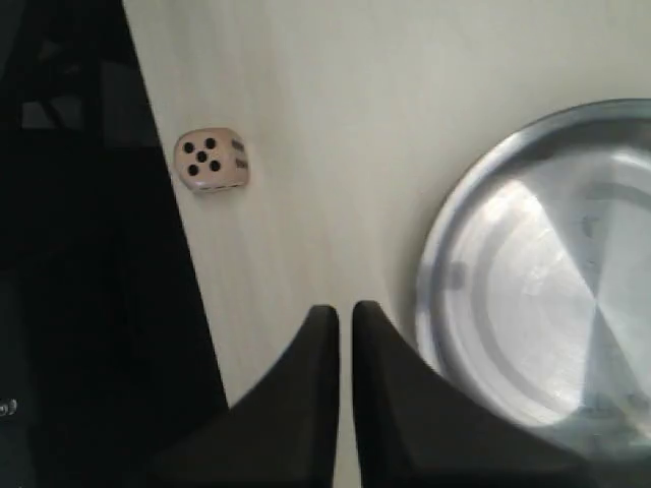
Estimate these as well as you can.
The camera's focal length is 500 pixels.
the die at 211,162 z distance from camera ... 0.250 m
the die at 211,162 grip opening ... 0.037 m
